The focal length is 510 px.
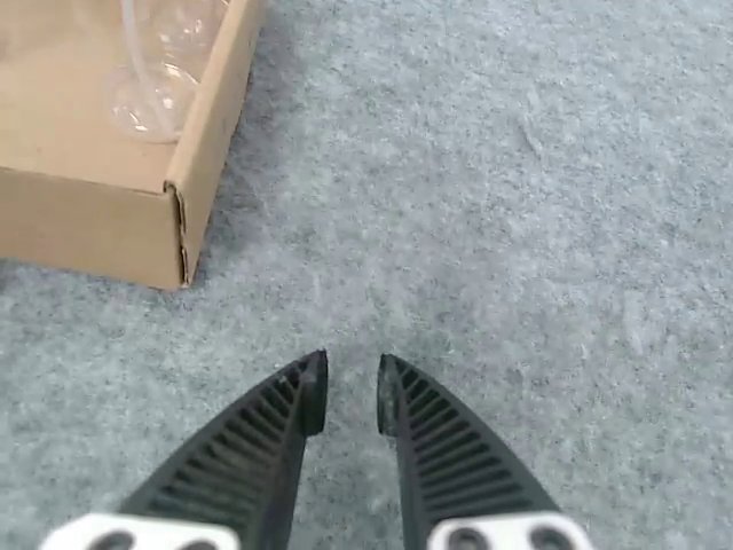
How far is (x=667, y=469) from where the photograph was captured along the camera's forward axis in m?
0.177

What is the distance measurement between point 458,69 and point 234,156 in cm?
12.1

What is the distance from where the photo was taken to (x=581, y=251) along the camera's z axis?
8.32 inches

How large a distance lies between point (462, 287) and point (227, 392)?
0.089 m

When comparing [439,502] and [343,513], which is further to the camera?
[343,513]

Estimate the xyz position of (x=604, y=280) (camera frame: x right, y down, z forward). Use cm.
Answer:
(9.1, 0.2, 20.7)

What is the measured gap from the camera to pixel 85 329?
15.5cm

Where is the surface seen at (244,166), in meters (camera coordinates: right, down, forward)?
(-0.050, -0.041, 0.193)

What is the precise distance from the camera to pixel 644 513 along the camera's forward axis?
0.169 meters

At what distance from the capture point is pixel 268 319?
168mm

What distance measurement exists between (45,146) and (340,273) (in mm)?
108

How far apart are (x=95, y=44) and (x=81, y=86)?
23mm

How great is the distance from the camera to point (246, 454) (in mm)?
92

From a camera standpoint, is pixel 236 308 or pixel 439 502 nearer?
pixel 439 502

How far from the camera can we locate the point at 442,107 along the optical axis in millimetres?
234

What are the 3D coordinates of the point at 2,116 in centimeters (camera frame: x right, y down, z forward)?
(-12.8, -5.5, 17.6)

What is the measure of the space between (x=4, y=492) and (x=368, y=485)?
0.095m

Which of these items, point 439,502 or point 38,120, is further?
point 38,120

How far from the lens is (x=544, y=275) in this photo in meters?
0.201

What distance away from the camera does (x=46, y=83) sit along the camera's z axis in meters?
0.186

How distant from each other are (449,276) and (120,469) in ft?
0.395
